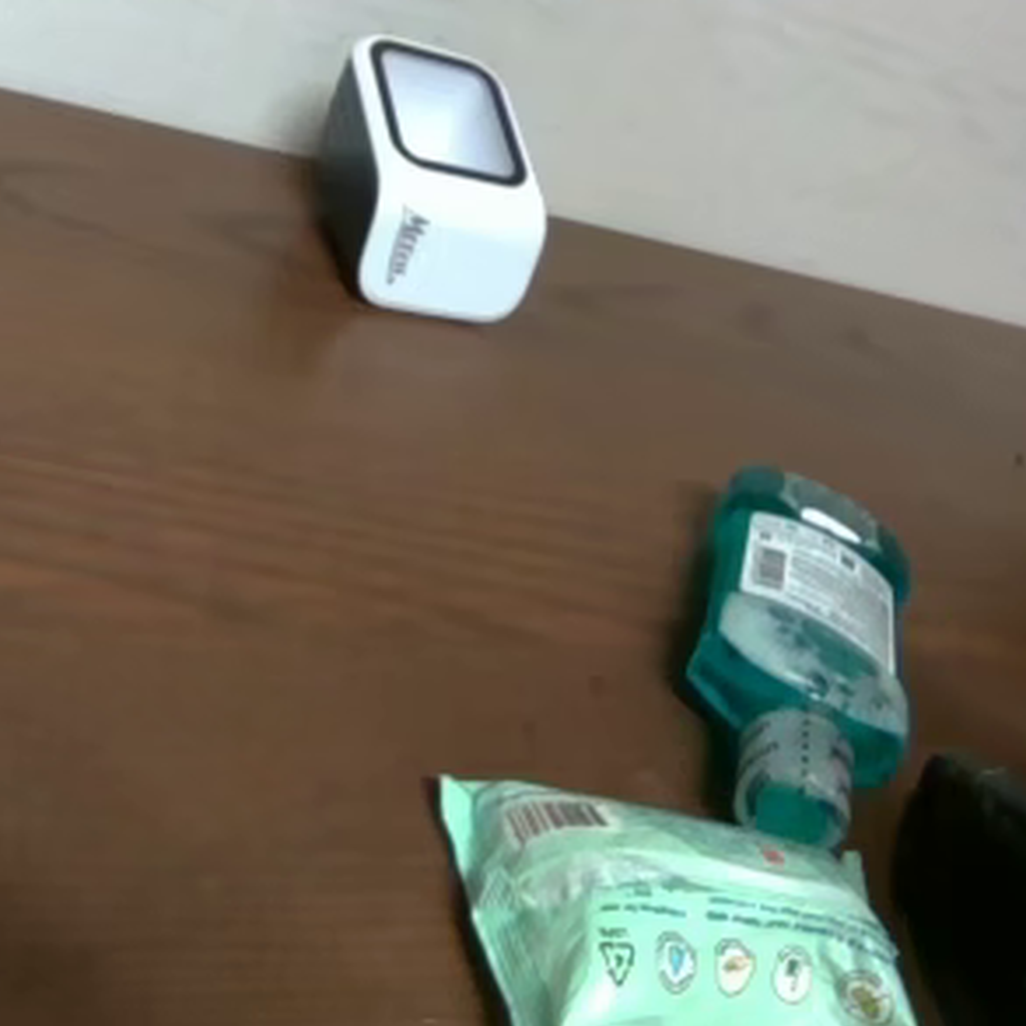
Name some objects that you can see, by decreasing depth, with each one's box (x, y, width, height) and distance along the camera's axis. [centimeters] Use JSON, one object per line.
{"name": "white cube device", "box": [319, 39, 227, 283], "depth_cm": 49.0}
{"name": "teal mouthwash bottle", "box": [686, 466, 224, 381], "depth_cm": 36.1}

